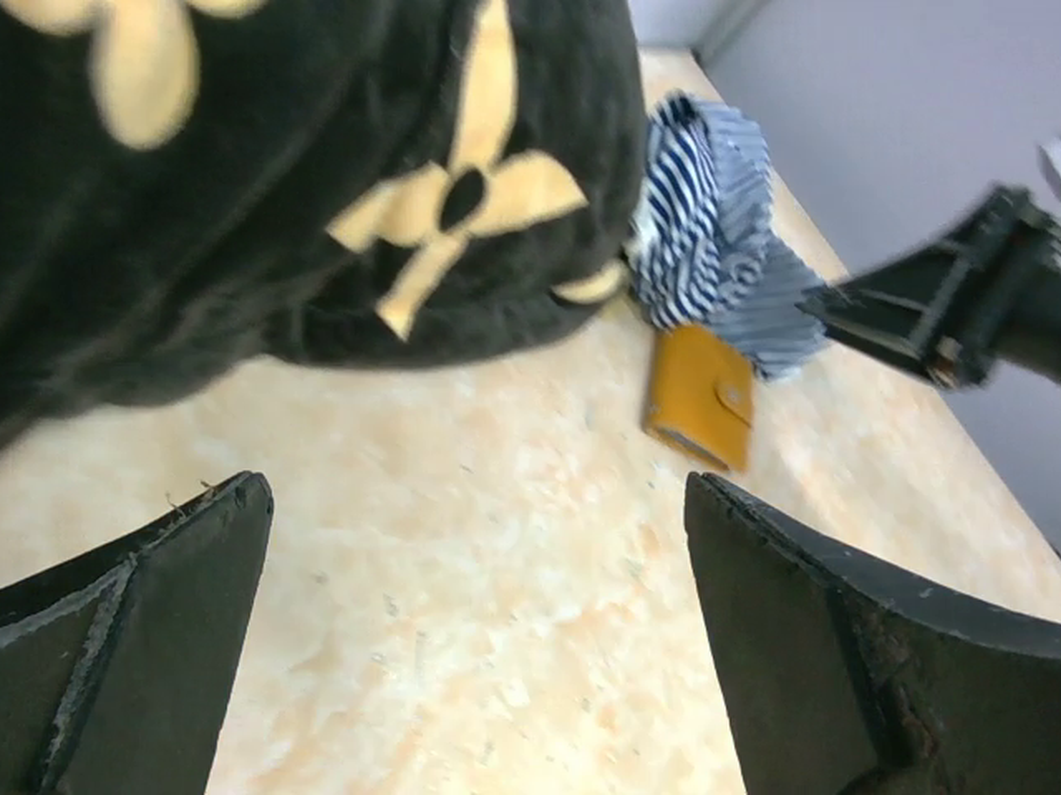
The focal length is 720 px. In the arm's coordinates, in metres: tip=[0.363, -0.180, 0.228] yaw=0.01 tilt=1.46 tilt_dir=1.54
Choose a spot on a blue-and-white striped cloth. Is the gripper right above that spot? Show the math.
Blue-and-white striped cloth: pixel (723, 280)
Going straight down, the gripper lands at: (283, 687)
Gap right in the picture ≈ 0.261 m
Gap up in the picture ≈ 0.287 m
Picture right, in the arm's axes = (cos(yaw), sin(yaw)) = (cos(0.01), sin(0.01)) = (1.000, 0.010)
Picture up, in the arm's axes = (-sin(yaw), cos(yaw)) = (-0.010, 1.000)
Move = gap right × picture right + gap up × picture up = 0.261 × (1.000, 0.010) + 0.287 × (-0.010, 1.000) = (0.258, 0.290) m
Target = tip + move = (0.363, -0.180) + (0.258, 0.290) = (0.621, 0.110) m
Distance to move = √(0.258² + 0.290²) = 0.388 m
Lined up (within 0.02 m)? 0.388 ≥ 0.02, so no
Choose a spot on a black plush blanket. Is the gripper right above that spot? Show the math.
Black plush blanket: pixel (108, 194)
Going straight down, the gripper lands at: (283, 687)
Gap right in the picture ≈ -0.099 m
Gap up in the picture ≈ 0.108 m
Picture right, in the arm's axes = (cos(yaw), sin(yaw)) = (cos(0.01), sin(0.01)) = (1.000, 0.010)
Picture up, in the arm's axes = (-sin(yaw), cos(yaw)) = (-0.010, 1.000)
Move = gap right × picture right + gap up × picture up = -0.099 × (1.000, 0.010) + 0.108 × (-0.010, 1.000) = (-0.100, 0.107) m
Target = tip + move = (0.363, -0.180) + (-0.100, 0.107) = (0.263, -0.073) m
Distance to move = √((-0.100)² + 0.107²) = 0.146 m
Lined up (within 0.02 m)? 0.146 ≥ 0.02, so no
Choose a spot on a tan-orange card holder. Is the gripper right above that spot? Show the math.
Tan-orange card holder: pixel (698, 414)
Going straight down, the gripper lands at: (283, 687)
Gap right in the picture ≈ 0.250 m
Gap up in the picture ≈ 0.194 m
Picture right, in the arm's axes = (cos(yaw), sin(yaw)) = (cos(0.01), sin(0.01)) = (1.000, 0.010)
Picture up, in the arm's axes = (-sin(yaw), cos(yaw)) = (-0.010, 1.000)
Move = gap right × picture right + gap up × picture up = 0.250 × (1.000, 0.010) + 0.194 × (-0.010, 1.000) = (0.248, 0.197) m
Target = tip + move = (0.363, -0.180) + (0.248, 0.197) = (0.611, 0.017) m
Distance to move = √(0.248² + 0.197²) = 0.317 m
Lined up (within 0.02 m)? 0.317 ≥ 0.02, so no
